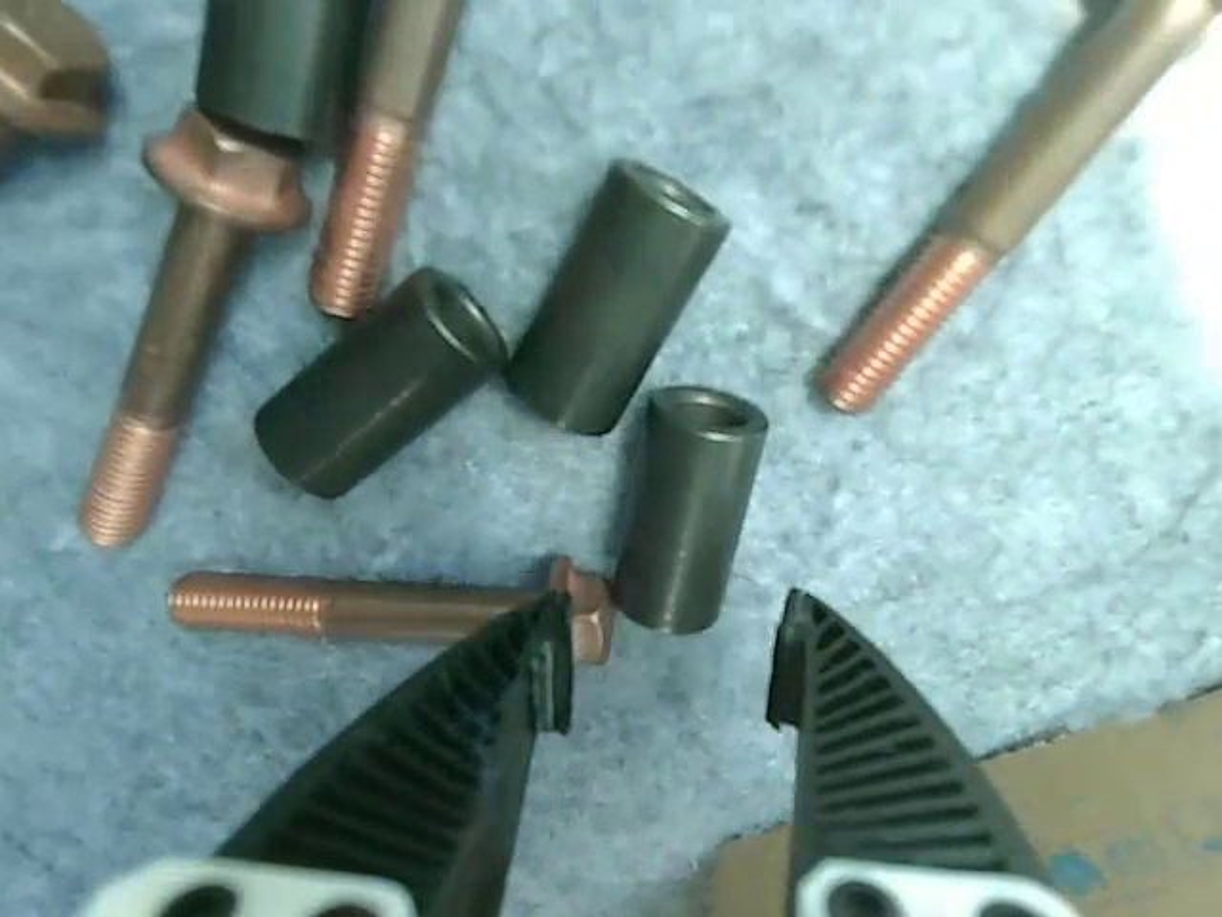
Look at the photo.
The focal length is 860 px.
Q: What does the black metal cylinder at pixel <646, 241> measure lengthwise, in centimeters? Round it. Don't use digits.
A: Four centimetres.
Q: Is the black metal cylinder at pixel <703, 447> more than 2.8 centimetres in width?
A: No.
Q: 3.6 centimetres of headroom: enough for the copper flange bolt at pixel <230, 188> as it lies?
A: Yes.
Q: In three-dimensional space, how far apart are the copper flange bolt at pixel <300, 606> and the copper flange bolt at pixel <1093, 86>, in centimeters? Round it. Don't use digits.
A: Fourteen centimetres.
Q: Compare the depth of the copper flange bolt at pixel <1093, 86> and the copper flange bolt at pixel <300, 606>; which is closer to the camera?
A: The copper flange bolt at pixel <1093, 86>.
